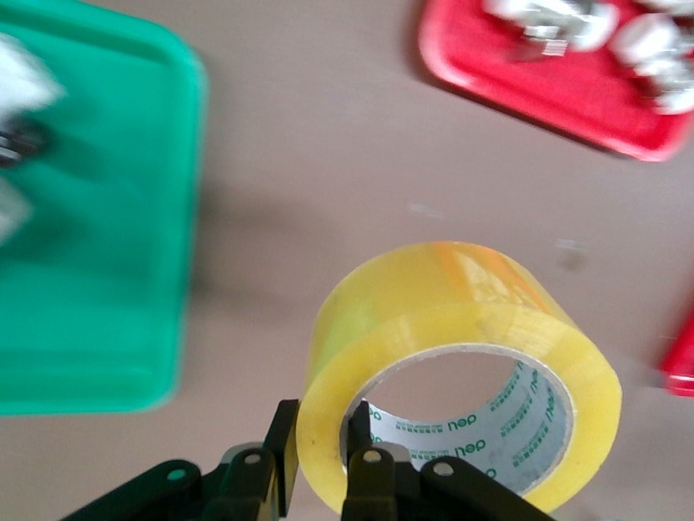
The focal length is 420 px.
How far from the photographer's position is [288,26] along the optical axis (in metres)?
0.334

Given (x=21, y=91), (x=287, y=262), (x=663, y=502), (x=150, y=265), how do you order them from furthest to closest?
(x=663, y=502), (x=287, y=262), (x=150, y=265), (x=21, y=91)

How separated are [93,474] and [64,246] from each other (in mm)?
259

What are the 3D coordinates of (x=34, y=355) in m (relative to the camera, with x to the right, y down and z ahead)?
(-0.283, 0.081, 0.372)

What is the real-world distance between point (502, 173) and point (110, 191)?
379 millimetres

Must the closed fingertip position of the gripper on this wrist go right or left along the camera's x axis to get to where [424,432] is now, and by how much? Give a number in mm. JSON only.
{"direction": "right", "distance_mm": 45}

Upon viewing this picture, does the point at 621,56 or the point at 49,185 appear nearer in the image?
the point at 49,185

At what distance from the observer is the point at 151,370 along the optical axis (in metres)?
0.405

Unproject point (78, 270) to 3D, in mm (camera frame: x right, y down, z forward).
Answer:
(-231, 5, 355)

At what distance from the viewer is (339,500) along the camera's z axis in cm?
15.4

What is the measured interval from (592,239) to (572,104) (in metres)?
0.177

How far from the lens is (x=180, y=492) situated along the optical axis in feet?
0.343

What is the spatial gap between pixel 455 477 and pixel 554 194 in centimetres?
45.3

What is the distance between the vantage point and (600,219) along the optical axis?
519 millimetres

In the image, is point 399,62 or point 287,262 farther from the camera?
point 287,262

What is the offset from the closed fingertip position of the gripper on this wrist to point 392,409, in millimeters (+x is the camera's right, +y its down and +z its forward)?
(64, 124, 376)

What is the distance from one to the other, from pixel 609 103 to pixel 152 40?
0.454 m

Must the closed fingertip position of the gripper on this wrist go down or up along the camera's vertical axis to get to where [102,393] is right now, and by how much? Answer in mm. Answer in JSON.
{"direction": "down", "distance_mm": 57}

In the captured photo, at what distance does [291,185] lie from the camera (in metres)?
0.386

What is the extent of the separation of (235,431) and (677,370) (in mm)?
676

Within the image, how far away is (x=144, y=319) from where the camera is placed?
1.277 ft

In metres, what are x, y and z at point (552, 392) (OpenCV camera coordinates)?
(0.071, 0.044, 0.146)

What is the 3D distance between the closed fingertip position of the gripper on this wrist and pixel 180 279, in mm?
251

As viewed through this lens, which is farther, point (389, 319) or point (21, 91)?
point (21, 91)

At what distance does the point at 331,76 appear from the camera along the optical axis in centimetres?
35.9

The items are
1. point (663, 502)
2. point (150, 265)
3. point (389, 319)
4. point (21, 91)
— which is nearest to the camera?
point (389, 319)

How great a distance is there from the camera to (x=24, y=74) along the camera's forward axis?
0.271 m
